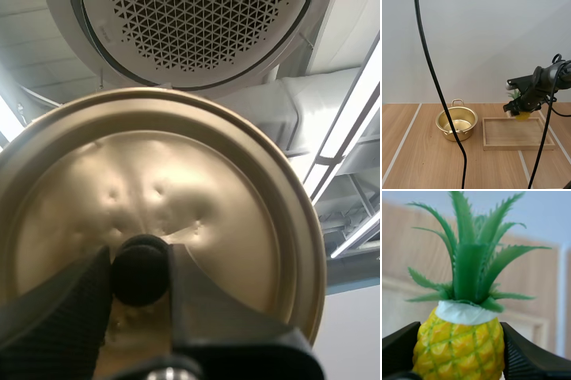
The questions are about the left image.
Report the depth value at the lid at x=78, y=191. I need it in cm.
14.6
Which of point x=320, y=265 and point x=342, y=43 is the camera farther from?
point x=342, y=43
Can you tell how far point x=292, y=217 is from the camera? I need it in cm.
14.5
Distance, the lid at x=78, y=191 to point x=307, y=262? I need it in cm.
11.2
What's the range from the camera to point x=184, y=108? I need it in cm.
14.4
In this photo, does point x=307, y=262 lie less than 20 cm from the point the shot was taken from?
yep
